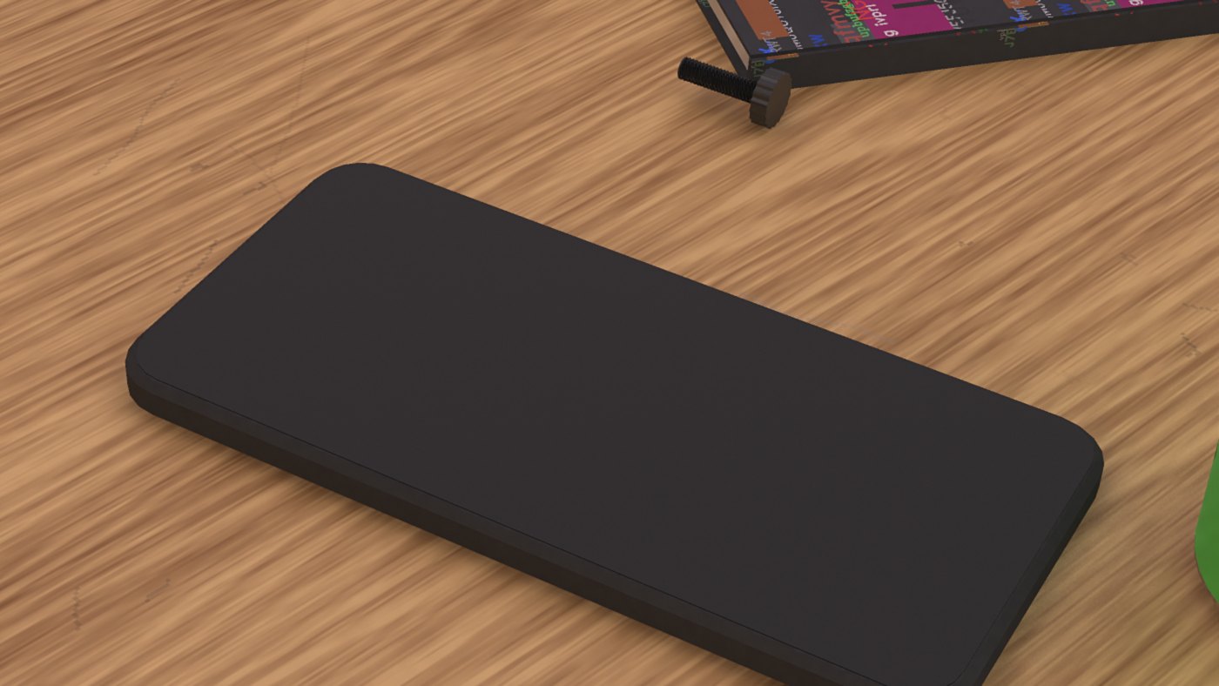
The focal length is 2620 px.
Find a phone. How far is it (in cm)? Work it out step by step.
Pixel: (626, 433)
Opposite edges: (200, 282), (1037, 592)
Apparent span = √((1037 - 200)² + (592 - 282)²) = 893 px
Real span ≈ 16.0 cm
Distance = focal length × real span / apparent span = 2620 × 16.0 / 893 = 46.9 cm
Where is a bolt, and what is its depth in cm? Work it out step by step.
Pixel: (756, 93)
Opposite edges: (678, 67), (787, 103)
Apparent span = √((787 - 678)² + (103 - 67)²) = 115 px
Real span ≈ 2.4 cm
Distance = focal length × real span / apparent span = 2620 × 2.4 / 115 = 54.7 cm
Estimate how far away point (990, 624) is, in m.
0.417
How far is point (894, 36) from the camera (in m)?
0.546
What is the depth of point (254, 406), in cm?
45.0
